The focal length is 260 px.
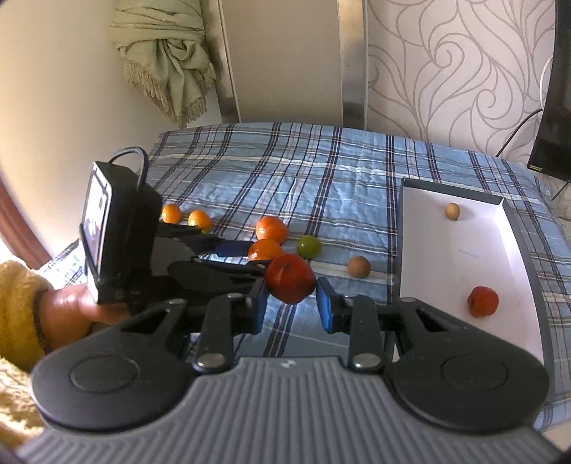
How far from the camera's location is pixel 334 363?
55 millimetres

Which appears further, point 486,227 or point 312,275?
point 486,227

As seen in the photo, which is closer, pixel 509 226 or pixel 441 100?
pixel 509 226

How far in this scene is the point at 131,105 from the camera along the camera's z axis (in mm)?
534

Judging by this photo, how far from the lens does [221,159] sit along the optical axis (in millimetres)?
519

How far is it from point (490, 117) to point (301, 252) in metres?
0.61

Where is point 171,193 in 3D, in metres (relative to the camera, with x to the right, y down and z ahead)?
(-0.214, -0.046, 0.445)

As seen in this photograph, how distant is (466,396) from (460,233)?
337 mm

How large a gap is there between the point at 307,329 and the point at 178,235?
0.15 meters

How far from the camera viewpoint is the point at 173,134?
602 millimetres

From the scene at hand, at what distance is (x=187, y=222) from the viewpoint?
1.248 ft

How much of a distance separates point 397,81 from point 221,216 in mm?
512

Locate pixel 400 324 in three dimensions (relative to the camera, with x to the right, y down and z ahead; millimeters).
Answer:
(36, 34, 76)

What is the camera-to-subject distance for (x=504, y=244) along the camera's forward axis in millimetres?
278

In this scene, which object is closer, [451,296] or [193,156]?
[451,296]

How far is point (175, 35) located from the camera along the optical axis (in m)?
0.46

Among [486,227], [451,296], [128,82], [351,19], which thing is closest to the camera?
[451,296]

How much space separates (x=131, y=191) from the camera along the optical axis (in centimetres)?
12.6

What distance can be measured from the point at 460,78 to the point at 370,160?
1.125 ft

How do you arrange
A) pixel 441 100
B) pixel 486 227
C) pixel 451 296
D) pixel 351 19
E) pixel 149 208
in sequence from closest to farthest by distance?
pixel 149 208 < pixel 451 296 < pixel 486 227 < pixel 351 19 < pixel 441 100

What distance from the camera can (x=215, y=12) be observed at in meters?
0.49

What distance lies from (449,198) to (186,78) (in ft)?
2.04

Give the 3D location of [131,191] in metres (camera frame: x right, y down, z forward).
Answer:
(-0.086, -0.015, 0.125)
